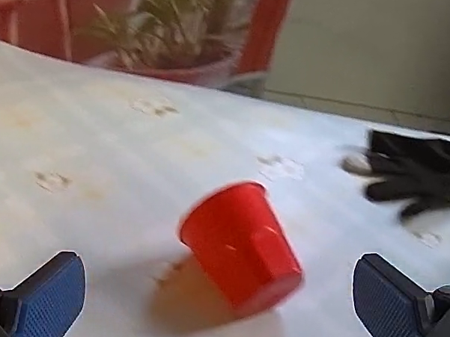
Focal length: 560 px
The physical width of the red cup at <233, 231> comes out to 54 millimetres.
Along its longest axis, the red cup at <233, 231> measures 79 millimetres.
